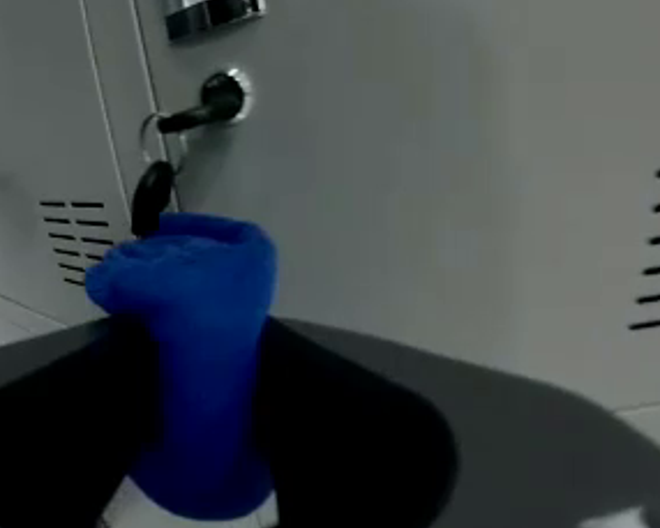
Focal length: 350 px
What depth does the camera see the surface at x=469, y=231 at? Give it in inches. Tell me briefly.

Approximately 4.9 inches.

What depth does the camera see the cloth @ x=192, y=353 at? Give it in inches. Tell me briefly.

Approximately 3.6 inches.

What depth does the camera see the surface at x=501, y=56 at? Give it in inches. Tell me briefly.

Approximately 3.8 inches.

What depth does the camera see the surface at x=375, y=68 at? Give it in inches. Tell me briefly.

Approximately 4.0 inches.

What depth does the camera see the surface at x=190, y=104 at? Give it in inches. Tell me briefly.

Approximately 4.6 inches.

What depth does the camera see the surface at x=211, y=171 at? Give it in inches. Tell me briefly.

Approximately 5.2 inches.

